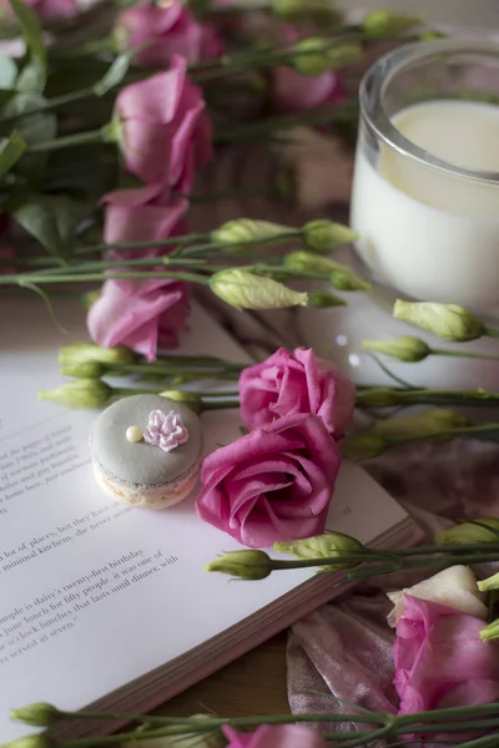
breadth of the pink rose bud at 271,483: 6 centimetres
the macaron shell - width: 5 centimetres
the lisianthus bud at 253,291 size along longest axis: 4 centimetres
